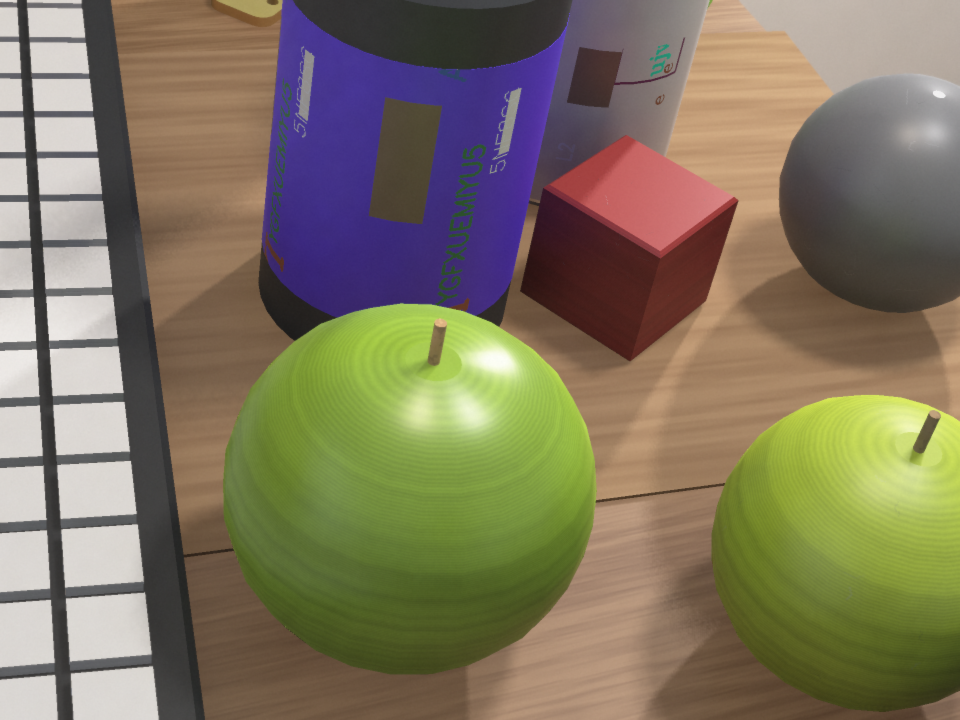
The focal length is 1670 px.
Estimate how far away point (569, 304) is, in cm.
45.4
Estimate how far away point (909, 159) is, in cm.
43.8
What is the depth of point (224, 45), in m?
0.536
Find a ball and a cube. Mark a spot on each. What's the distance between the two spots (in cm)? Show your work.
Ball: pixel (879, 193), depth ≈ 44.0 cm
Cube: pixel (626, 245), depth ≈ 43.1 cm
Difference across the image ≈ 6.9 cm
Depth difference = 44.0 − 43.1 = 0.9 cm
Total distance = √(difference across the image² + depth difference²) = √(6.9² + 0.9²) = 7.0 cm
